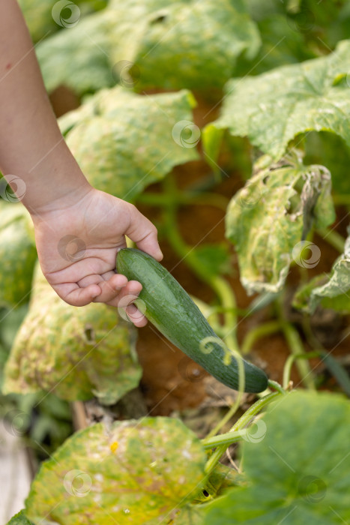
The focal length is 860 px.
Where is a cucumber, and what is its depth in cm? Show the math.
Location: (184, 320)
Opposite edges: (120, 251), (250, 391)
Apparent size = √((250 − 120)² + (391 − 251)²) = 191 px
True size ≈ 13.1 cm
Depth = focal length × true size / apparent size = 860 × 13.1 / 191 = 59.0 cm
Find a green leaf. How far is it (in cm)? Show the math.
Location: (119, 474)
Opposite edges: (28, 498), (204, 453)
Apparent size = √((204 − 28)² + (498 − 453)²) = 182 px
True size ≈ 11.9 cm
Depth = focal length × true size / apparent size = 860 × 11.9 / 182 = 56.2 cm
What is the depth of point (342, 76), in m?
0.690
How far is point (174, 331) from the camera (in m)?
0.590
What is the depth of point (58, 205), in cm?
57.5
